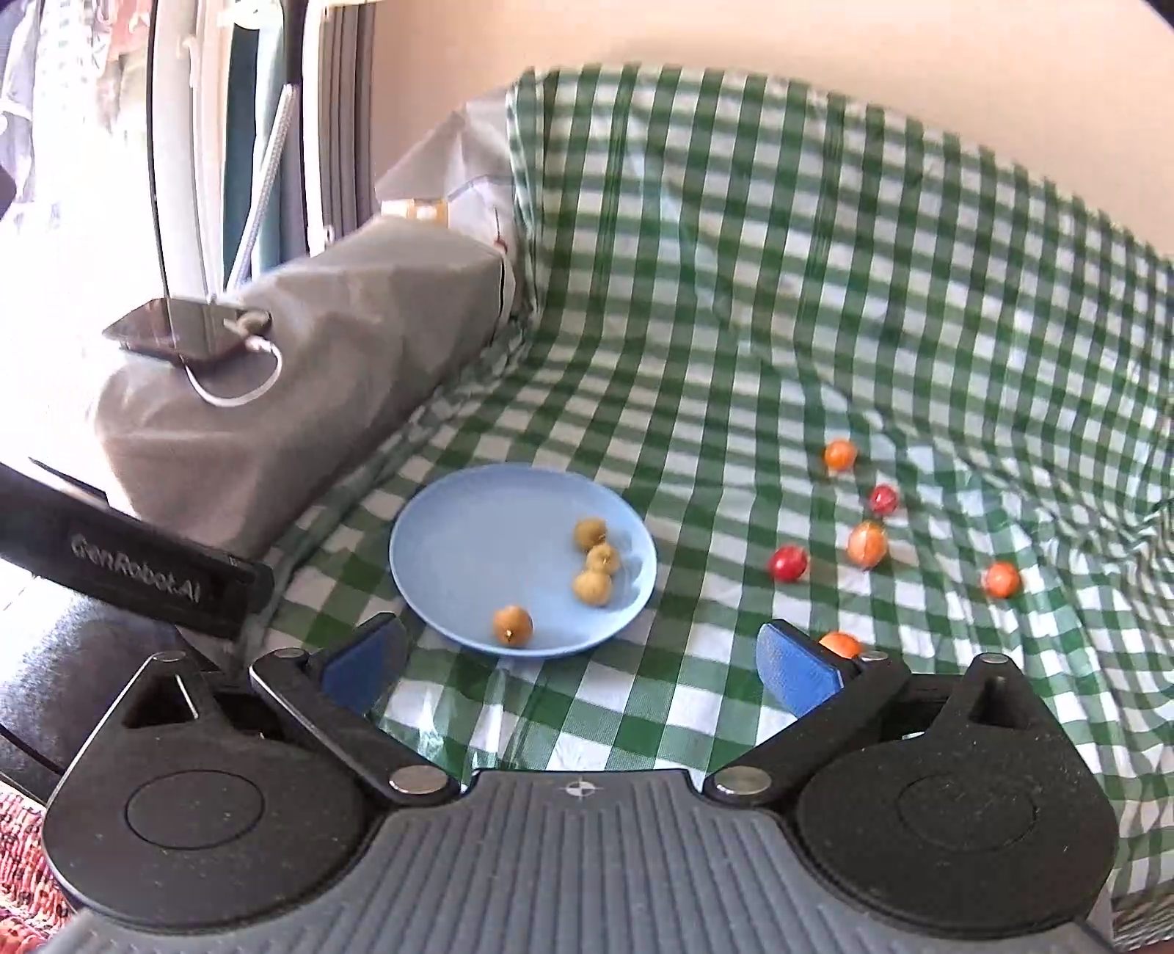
Q: If the photo were flipped upside down, which of the red fruit seen at (789, 564) or the black phone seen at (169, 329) would end up nearer the bottom edge?
1: the black phone
2: the red fruit
A: 1
Q: Sweeping your gaze up the frame from its lower edge, which would you notice first, the red fruit seen at (789, 564) or the black phone?
1: the black phone
2: the red fruit
A: 2
Q: If the red fruit seen at (789, 564) were moved halfway toward the black phone, would it then be right of the black phone in the camera's view?
1: no
2: yes
A: 2
Q: Because of the black phone, which side of the frame is the safe lane, right or left?
1: right
2: left
A: 1
